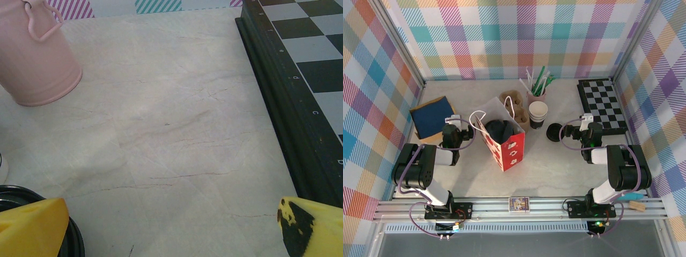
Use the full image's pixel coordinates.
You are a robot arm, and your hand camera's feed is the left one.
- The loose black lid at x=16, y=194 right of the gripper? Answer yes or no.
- no
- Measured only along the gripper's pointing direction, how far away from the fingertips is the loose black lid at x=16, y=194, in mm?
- 23 mm along the approach axis.
